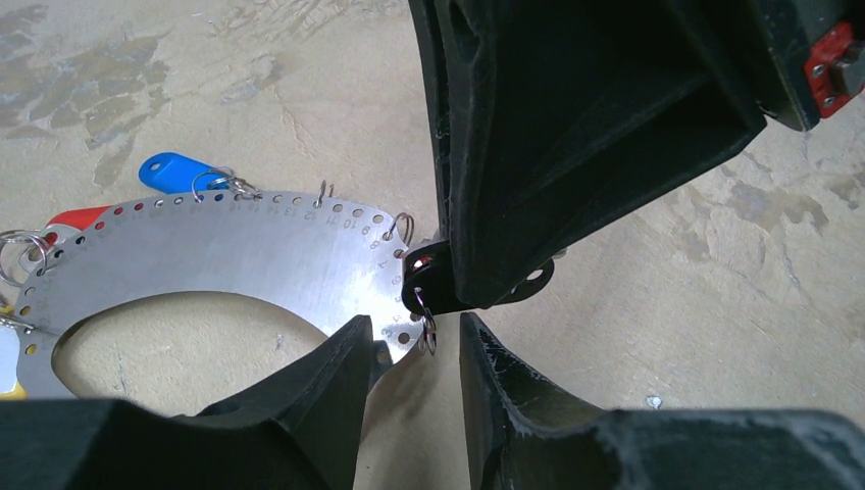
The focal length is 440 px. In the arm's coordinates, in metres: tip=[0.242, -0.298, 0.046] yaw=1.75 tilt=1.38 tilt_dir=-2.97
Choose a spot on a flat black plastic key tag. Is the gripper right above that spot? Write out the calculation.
Flat black plastic key tag: at (420, 285)
Spot straight below the gripper: (416, 323)
Offset right in the picture ≈ 0.003 m
Offset up in the picture ≈ -0.001 m
Picture right, in the arm's axes = (cos(yaw), sin(yaw)) = (cos(1.75), sin(1.75)) = (-0.178, 0.984)
Picture up, in the arm's axes = (-sin(yaw), cos(yaw)) = (-0.984, -0.178)
Move = offset right × picture right + offset up × picture up = 0.003 × (-0.178, 0.984) + (-0.001) × (-0.984, -0.178) = (0.000, 0.003) m
New position = tip + move = (0.242, -0.298) + (0.000, 0.003) = (0.242, -0.295) m
Distance to move = √(0.000² + 0.003²) = 0.003 m
Lined up (within 0.02 m)? 0.003 < 0.02, so yes
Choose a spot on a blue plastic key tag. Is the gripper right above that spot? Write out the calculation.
Blue plastic key tag: at (176, 172)
Spot straight below the gripper: (416, 323)
Offset right in the picture ≈ -0.118 m
Offset up in the picture ≈ 0.087 m
Picture right, in the arm's axes = (cos(yaw), sin(yaw)) = (cos(1.75), sin(1.75)) = (-0.178, 0.984)
Picture up, in the arm's axes = (-sin(yaw), cos(yaw)) = (-0.984, -0.178)
Move = offset right × picture right + offset up × picture up = -0.118 × (-0.178, 0.984) + 0.087 × (-0.984, -0.178) = (-0.065, -0.132) m
New position = tip + move = (0.242, -0.298) + (-0.065, -0.132) = (0.177, -0.430) m
Distance to move = √((-0.065)² + (-0.132)²) = 0.147 m
Lined up (within 0.02 m)? 0.147 ≥ 0.02, so no
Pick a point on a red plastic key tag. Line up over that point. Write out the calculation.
Red plastic key tag: at (81, 215)
Spot straight below the gripper: (416, 323)
Offset right in the picture ≈ -0.156 m
Offset up in the picture ≈ 0.062 m
Picture right, in the arm's axes = (cos(yaw), sin(yaw)) = (cos(1.75), sin(1.75)) = (-0.178, 0.984)
Picture up, in the arm's axes = (-sin(yaw), cos(yaw)) = (-0.984, -0.178)
Move = offset right × picture right + offset up × picture up = -0.156 × (-0.178, 0.984) + 0.062 × (-0.984, -0.178) = (-0.033, -0.165) m
New position = tip + move = (0.242, -0.298) + (-0.033, -0.165) = (0.209, -0.463) m
Distance to move = √((-0.033)² + (-0.165)²) = 0.168 m
Lined up before the move (within 0.02 m)? 0.168 ≥ 0.02, so no
